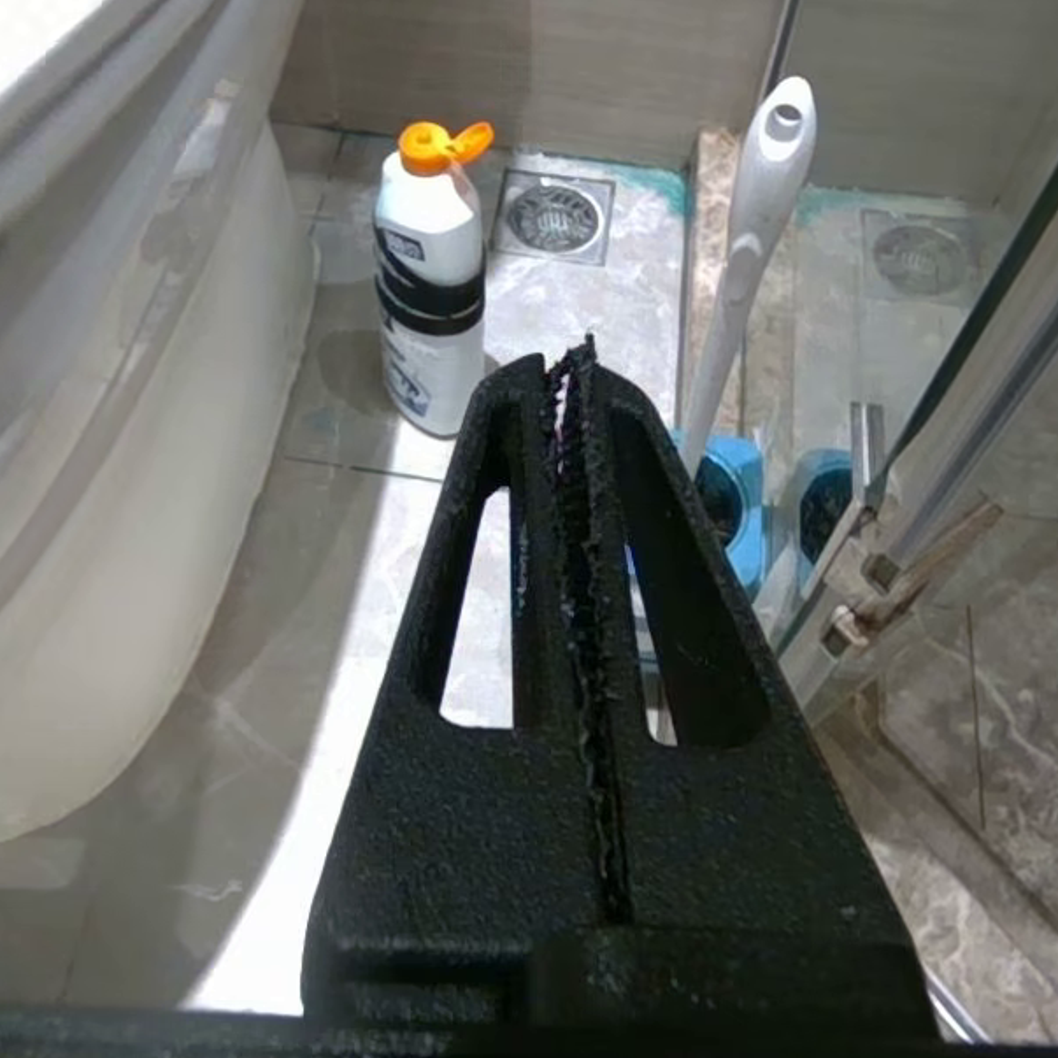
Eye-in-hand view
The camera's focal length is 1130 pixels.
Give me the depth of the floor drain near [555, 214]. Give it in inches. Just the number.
37.7
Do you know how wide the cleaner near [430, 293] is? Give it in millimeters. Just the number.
70
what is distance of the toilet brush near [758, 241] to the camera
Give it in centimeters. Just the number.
44.7
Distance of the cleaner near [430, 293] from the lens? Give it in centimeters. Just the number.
70.7
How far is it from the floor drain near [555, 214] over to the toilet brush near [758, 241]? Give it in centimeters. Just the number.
52.4
